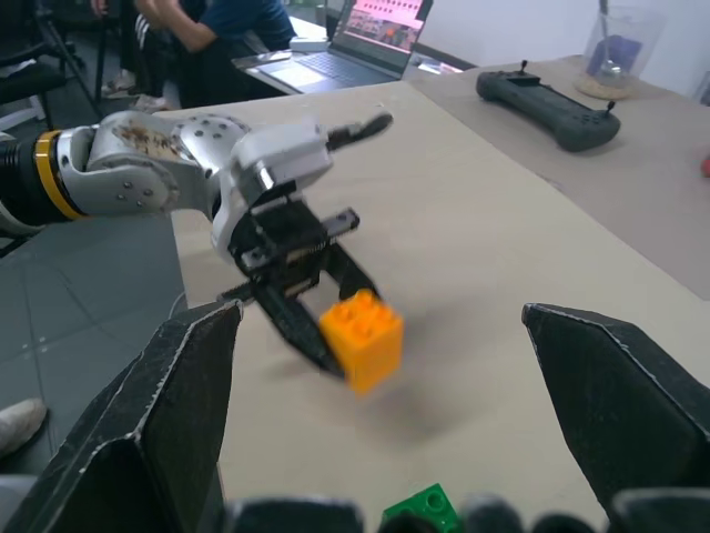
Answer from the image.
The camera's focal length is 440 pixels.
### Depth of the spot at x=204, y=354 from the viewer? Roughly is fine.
77mm

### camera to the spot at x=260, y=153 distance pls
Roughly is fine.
214mm

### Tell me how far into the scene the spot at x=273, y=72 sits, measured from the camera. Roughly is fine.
1147mm

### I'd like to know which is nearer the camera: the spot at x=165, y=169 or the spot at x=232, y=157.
the spot at x=232, y=157

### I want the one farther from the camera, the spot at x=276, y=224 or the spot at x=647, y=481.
the spot at x=276, y=224

